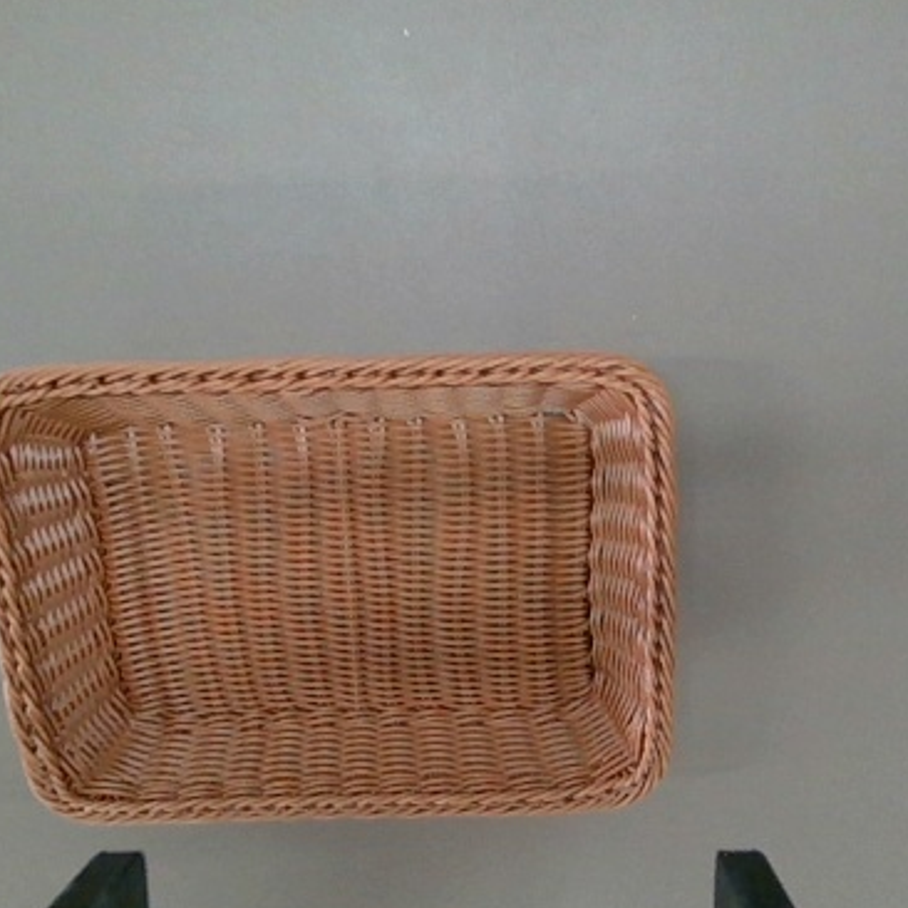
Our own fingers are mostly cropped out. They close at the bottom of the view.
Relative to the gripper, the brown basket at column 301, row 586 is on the left.
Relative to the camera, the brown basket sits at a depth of 0.539 metres.
